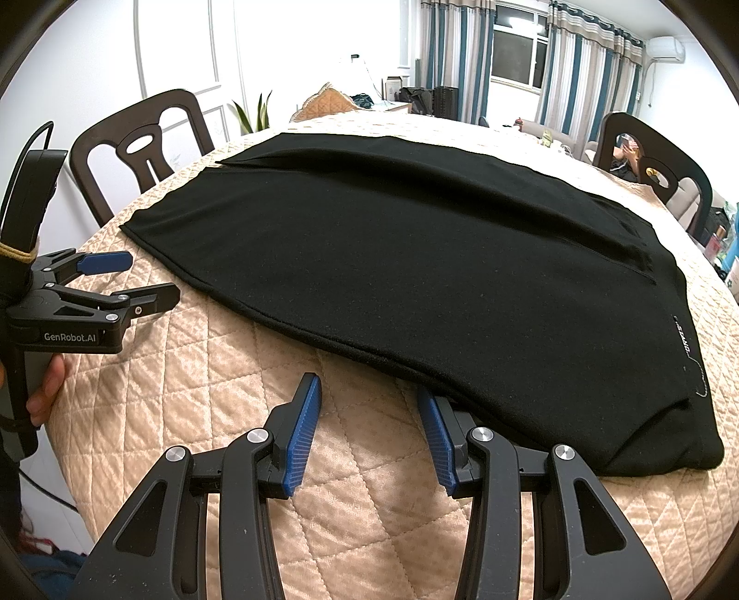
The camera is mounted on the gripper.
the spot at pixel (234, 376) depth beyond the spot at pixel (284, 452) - 0.066 meters
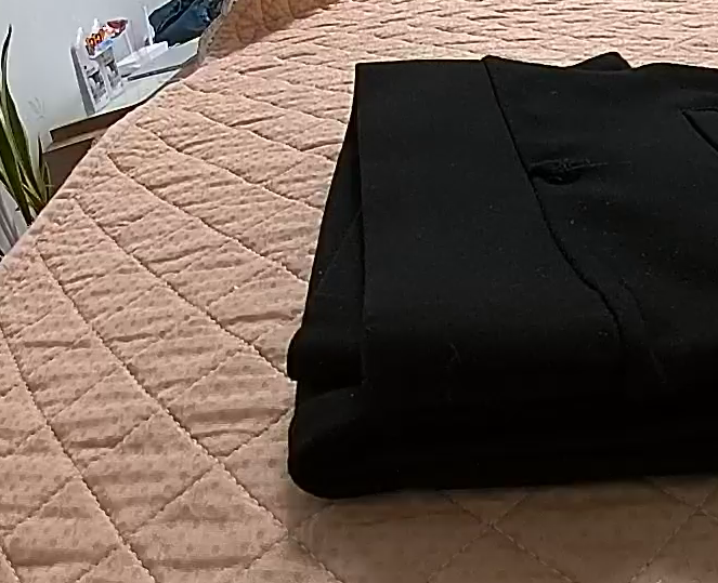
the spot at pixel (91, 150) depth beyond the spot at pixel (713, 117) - 0.147 meters
